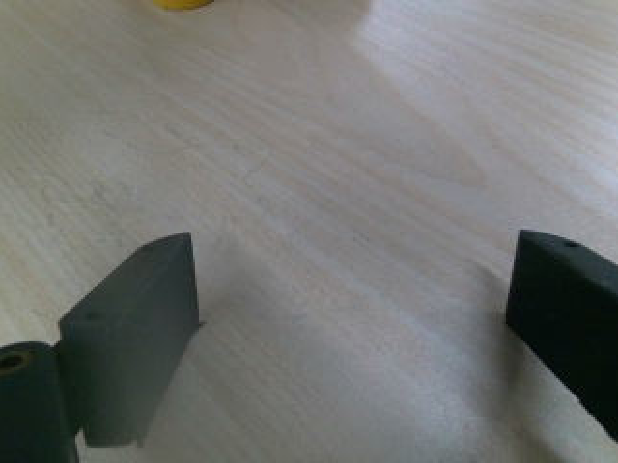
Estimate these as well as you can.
<question>Which is the more faraway one, point x=116, y=58 or point x=491, y=313?</question>
<answer>Point x=116, y=58</answer>
<question>Depth reading at point x=194, y=371 in centimeters? No need to be exact. Write numbers in words.</question>
<answer>Ten centimetres</answer>
<question>Which is the more distant of point x=489, y=153 and point x=588, y=400?</question>
<answer>Point x=489, y=153</answer>
<question>Straight-line distance, point x=116, y=58 to point x=279, y=24 in centimeters? No need to be exact. Write numbers in words.</question>
<answer>Six centimetres</answer>
<question>Depth reading at point x=279, y=24 in centimeters? No need to be exact. Write numbers in words.</question>
<answer>Sixteen centimetres</answer>
<question>Along the viewing direction, how far away is point x=286, y=76 in centimeters? No need to be exact. Write numbers in words.</question>
<answer>Fifteen centimetres</answer>
